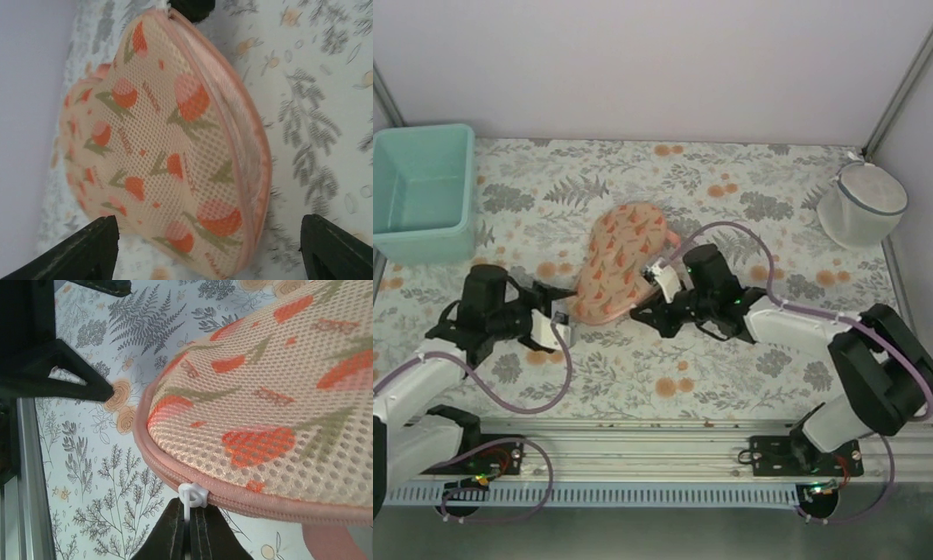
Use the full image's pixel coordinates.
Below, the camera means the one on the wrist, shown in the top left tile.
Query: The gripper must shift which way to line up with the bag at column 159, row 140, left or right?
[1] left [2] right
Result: [1] left
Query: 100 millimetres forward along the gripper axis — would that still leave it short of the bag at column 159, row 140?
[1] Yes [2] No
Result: [2] No
